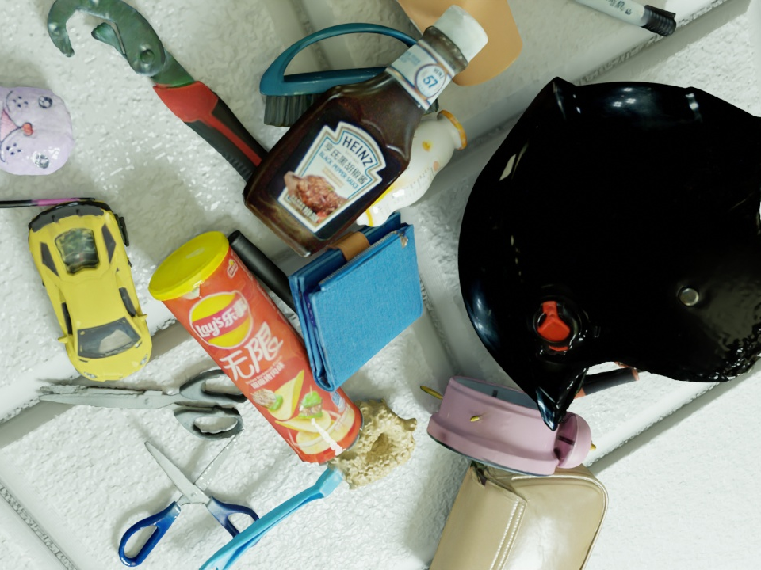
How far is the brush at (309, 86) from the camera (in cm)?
54.4
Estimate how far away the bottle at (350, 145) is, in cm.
51.0
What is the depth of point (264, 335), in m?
0.56
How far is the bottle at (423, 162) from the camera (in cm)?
57.6
